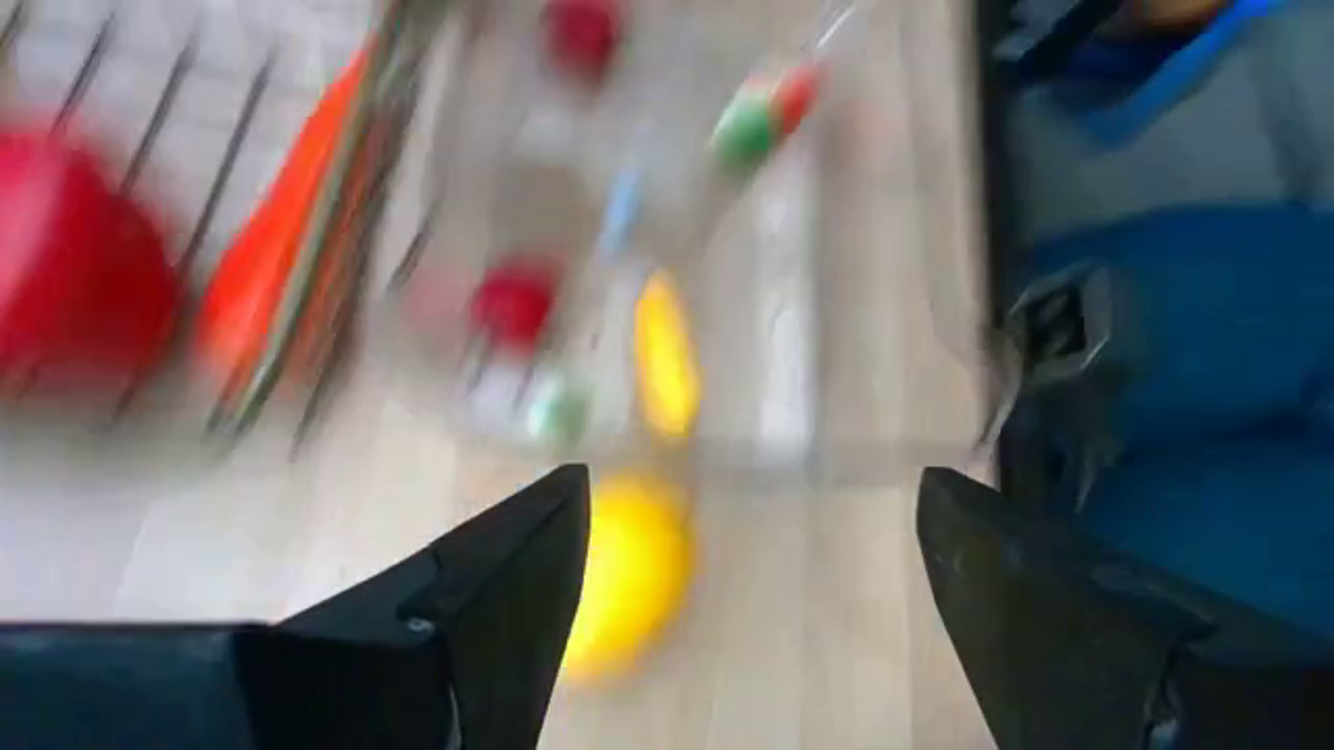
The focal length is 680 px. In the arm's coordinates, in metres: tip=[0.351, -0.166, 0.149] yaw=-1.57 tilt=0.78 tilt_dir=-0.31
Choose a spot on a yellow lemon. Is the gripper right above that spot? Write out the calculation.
Yellow lemon: pixel (628, 567)
Where the gripper would land: (601, 575)
Error right in the image: about 0.009 m
Error up in the image: about 0.003 m
Image right, in the arm's axes = (cos(yaw), sin(yaw)) = (cos(-1.57), sin(-1.57)) = (0.001, -1.000)
Image up, in the arm's axes = (-sin(yaw), cos(yaw)) = (1.000, 0.001)
Move = error right * image right + error up * image up = 0.009 * (0.001, -1.000) + 0.003 * (1.000, 0.001) = (0.003, -0.009) m
Goal = tip + move = (0.351, -0.166) + (0.003, -0.009) = (0.354, -0.175) m
Length of the move = sqrt(0.003^2 + (-0.009)^2) = 0.009 m
Lined up (within 0.02 m)? 0.009 < 0.02, so yes
